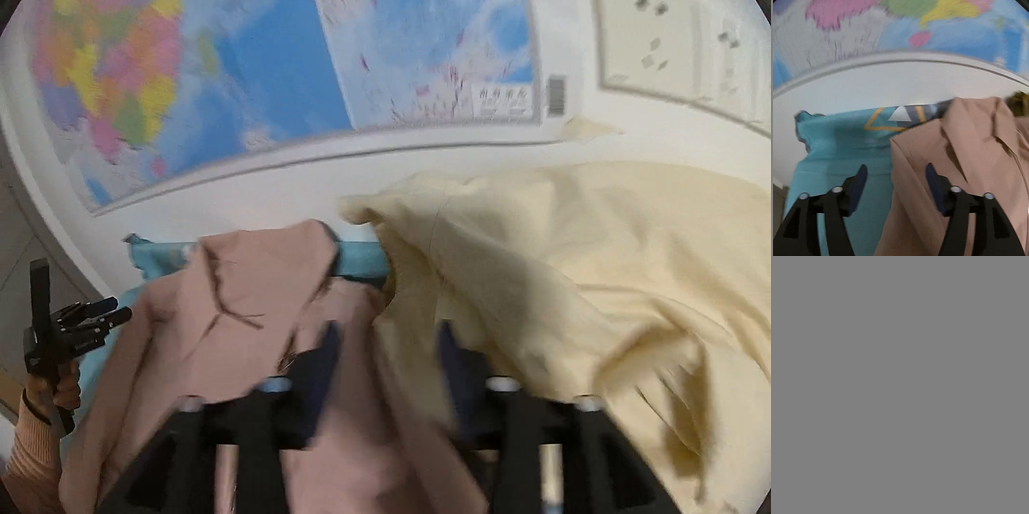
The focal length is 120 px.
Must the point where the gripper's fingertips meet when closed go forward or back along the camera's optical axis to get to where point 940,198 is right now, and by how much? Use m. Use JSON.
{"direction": "back", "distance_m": 0.058}

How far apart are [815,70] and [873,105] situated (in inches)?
5.30

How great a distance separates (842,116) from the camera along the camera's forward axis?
22.2 cm

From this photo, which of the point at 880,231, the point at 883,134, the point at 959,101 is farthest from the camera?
the point at 883,134

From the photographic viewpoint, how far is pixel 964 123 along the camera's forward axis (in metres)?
0.186

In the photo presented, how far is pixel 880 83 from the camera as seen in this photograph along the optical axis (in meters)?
0.200

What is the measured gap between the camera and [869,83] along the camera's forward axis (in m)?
0.199

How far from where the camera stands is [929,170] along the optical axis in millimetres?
102

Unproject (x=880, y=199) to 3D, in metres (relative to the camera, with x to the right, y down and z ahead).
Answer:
(-0.027, 0.097, 0.144)

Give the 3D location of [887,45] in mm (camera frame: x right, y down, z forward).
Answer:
(-20, -128, 156)

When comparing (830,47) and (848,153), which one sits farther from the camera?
(848,153)

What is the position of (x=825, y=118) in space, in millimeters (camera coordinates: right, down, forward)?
(-158, -22, 221)

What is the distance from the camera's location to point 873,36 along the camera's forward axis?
142 millimetres

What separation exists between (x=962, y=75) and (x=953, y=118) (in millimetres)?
89

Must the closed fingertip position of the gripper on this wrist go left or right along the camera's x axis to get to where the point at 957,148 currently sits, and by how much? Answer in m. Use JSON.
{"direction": "right", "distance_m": 0.090}

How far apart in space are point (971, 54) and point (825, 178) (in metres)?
0.338

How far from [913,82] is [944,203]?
0.190m

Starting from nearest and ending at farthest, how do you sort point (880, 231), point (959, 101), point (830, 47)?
point (880, 231), point (830, 47), point (959, 101)

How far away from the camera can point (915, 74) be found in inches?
7.64

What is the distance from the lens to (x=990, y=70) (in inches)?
7.19

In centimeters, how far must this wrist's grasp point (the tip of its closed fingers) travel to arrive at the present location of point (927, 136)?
7.4

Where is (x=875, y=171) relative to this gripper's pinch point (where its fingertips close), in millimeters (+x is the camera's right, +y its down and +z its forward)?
(-36, 27, 51)

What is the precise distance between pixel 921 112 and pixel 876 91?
3.72 inches

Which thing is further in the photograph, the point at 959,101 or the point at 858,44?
the point at 959,101

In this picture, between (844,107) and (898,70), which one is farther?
(844,107)

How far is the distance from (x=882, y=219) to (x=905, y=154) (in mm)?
92

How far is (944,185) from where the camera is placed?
8.0 centimetres
